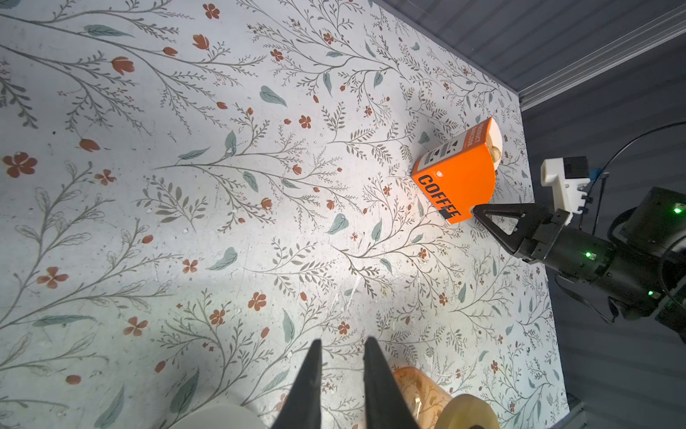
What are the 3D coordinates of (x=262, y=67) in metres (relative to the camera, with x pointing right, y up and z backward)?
(-0.094, 0.160, -0.281)

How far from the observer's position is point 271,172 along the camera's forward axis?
0.267 metres

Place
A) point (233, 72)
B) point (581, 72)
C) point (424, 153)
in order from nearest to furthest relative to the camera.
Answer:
point (233, 72) < point (424, 153) < point (581, 72)

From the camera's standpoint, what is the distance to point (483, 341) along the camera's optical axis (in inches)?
16.07

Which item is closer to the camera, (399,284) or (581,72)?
(399,284)

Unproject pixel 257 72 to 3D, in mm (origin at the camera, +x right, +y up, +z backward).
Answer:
(-99, 153, -277)

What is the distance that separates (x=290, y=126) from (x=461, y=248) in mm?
335

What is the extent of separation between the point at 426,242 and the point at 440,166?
112mm

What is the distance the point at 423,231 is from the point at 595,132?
548 millimetres

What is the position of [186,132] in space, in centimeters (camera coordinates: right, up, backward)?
(-15.0, 7.4, -23.0)

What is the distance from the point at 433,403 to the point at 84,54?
1.474ft

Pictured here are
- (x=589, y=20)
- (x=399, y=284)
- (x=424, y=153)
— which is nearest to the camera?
(x=399, y=284)

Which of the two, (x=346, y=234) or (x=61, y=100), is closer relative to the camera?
(x=61, y=100)

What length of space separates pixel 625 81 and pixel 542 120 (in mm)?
152

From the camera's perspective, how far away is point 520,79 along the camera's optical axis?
2.092 ft

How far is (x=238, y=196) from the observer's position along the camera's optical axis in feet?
0.806

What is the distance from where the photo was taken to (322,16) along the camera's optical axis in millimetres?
339

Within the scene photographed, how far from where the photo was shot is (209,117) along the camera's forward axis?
0.243m

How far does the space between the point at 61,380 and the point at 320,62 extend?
1.238ft

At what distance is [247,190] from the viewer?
251 millimetres

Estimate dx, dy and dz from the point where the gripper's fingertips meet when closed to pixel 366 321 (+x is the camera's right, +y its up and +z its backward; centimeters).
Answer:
(3.0, -7.3, -20.4)

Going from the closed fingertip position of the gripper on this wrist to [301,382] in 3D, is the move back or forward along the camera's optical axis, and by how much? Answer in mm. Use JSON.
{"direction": "back", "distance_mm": 23}

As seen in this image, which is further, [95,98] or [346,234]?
[346,234]

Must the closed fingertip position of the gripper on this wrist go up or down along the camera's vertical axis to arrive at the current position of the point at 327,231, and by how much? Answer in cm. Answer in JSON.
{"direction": "up", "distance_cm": 3.2}

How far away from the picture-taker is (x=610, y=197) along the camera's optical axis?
0.539 metres

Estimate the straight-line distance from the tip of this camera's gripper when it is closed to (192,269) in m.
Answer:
0.181

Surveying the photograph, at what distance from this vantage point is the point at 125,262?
19.4cm
